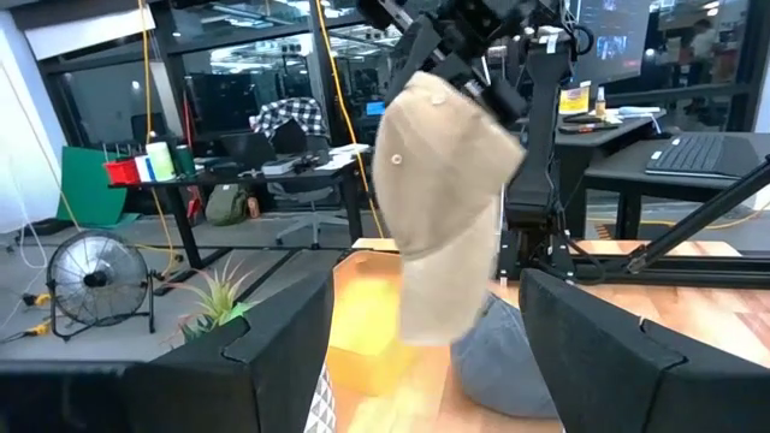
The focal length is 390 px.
1. Tell me whether the grey fabric cap near (493, 359) is left or right of the end effector. Format: JSON
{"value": "right"}
2. If the hand keeps moving straight where it points, how far until the fingertips are level with the grey fabric cap near (493, 359) (cm)? Format: JSON
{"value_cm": 24.2}
